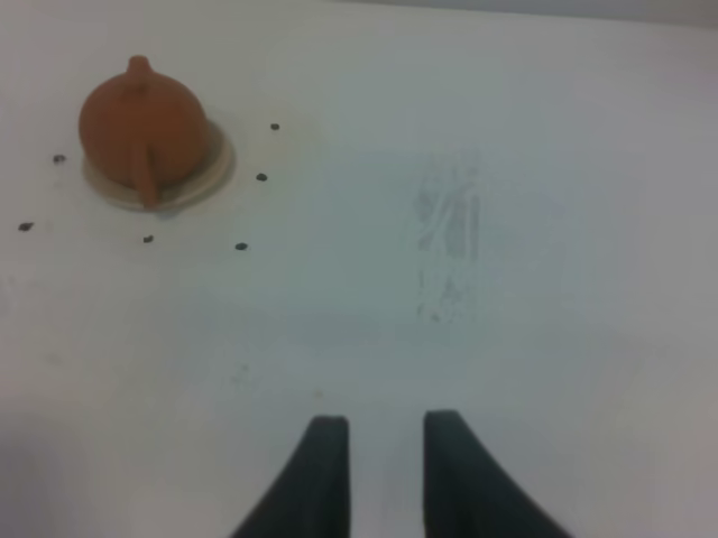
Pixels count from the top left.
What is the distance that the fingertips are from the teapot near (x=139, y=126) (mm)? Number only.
391
